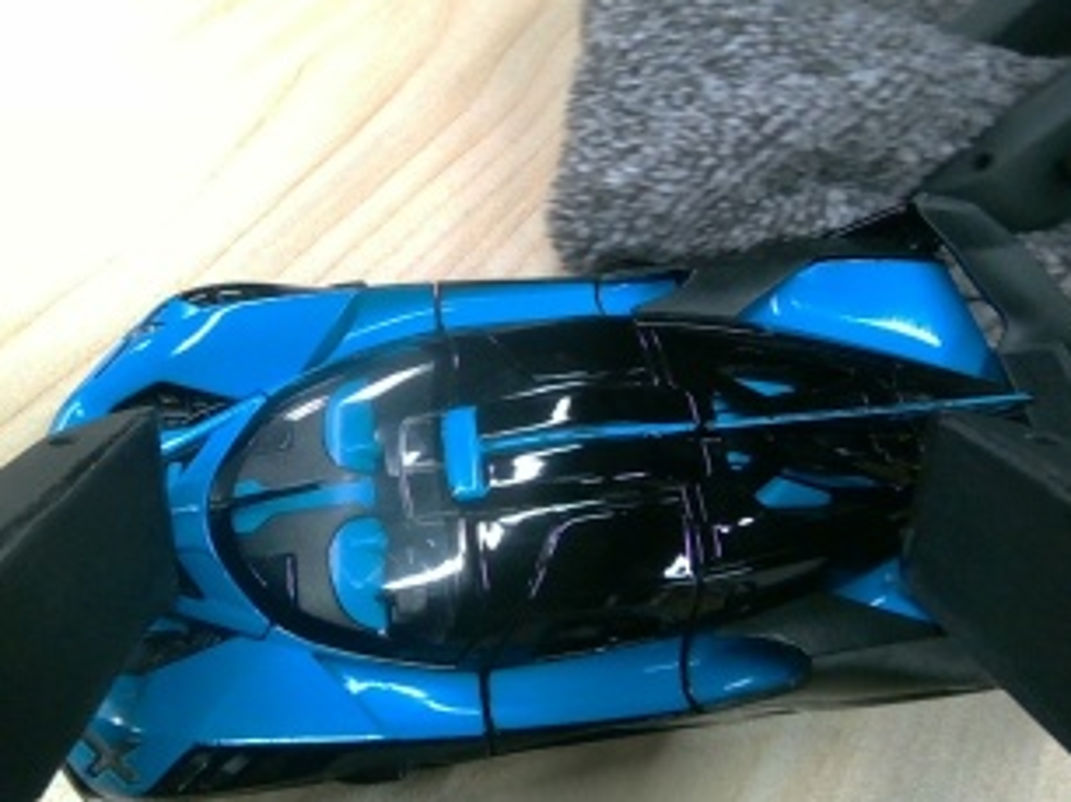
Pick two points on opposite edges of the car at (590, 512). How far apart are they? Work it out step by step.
True size ≈ 6.1 cm
Opposite edges: (563, 279), (617, 734)
Apparent size = √((617 − 563)² + (734 − 279)²) = 458 px
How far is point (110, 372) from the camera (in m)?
0.099
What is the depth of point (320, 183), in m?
0.151
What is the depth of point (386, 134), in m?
0.158
